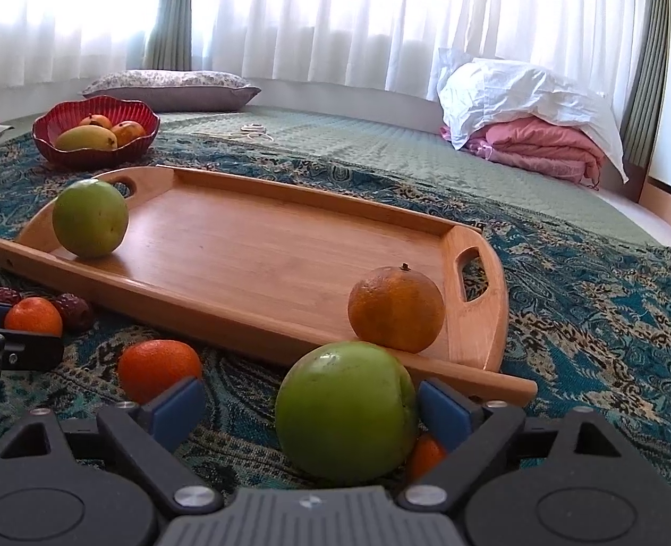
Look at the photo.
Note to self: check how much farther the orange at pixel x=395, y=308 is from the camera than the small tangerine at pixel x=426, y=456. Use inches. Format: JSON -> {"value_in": 3.0}
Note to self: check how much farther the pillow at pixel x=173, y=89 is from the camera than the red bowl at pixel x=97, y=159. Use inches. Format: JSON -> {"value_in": 30.3}
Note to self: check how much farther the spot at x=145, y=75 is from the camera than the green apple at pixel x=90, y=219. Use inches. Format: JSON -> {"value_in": 40.2}
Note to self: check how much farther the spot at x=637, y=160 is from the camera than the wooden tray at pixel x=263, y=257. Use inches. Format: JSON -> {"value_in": 39.7}
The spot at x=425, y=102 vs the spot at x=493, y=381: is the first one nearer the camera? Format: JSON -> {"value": false}
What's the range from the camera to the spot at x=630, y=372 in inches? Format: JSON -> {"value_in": 9.3}
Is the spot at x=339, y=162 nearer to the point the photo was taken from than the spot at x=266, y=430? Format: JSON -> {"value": false}
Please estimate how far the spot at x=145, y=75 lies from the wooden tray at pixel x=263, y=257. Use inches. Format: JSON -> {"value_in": 54.2}
